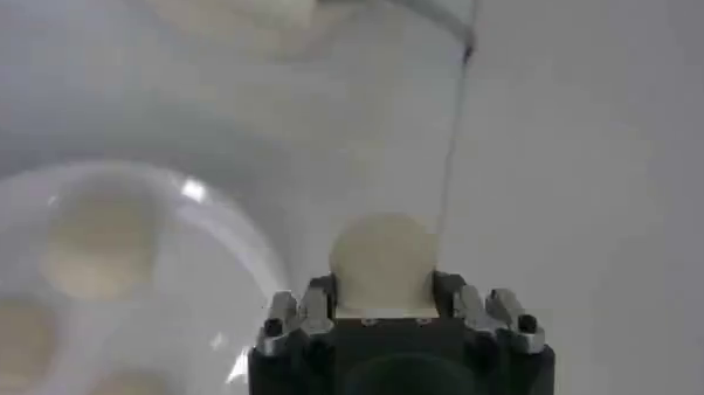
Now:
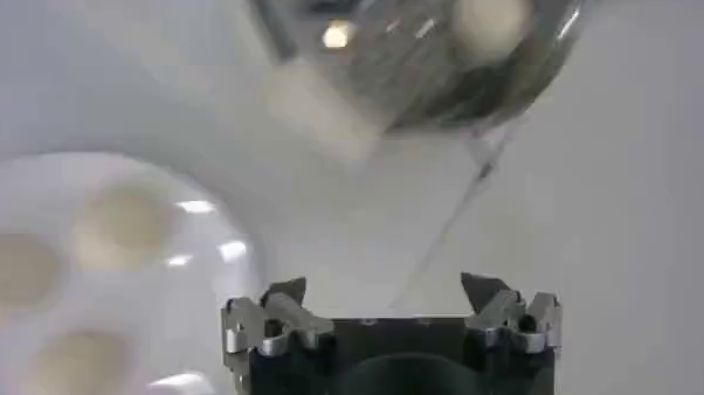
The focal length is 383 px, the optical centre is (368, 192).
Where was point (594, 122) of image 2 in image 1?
out of view
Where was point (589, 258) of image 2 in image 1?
[614, 112]
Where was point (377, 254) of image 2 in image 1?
[390, 184]
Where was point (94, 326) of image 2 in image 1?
[110, 372]
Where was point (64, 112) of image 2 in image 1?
out of view
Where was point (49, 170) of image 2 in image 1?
out of view
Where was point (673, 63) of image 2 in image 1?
out of view
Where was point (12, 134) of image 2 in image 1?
out of view
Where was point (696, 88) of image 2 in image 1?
out of view
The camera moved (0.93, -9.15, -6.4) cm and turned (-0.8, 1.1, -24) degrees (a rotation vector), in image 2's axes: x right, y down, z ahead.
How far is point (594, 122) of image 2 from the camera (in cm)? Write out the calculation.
Match in image 1: out of view, so can't triangulate
Depth ≈ 62.9 cm
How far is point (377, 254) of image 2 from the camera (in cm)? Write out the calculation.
Match in image 1: (390, 184)
Lens distortion: small
Without the rotation = (390, 184) rotated by (0.8, -1.1, 24) degrees = (385, 187)
Shift in y = 187 − 254 = -67 px
Pixels from centre = 187 − 192 = -5 px
Depth = (focal length × move down − pixels from centre × move ahead) / shift = (383 × (-9.15) − (-5) × (-6.4)) / (-67) = (-3504.45 − 32) / (-67) = -3536.45 / (-67) = 52.8 cm
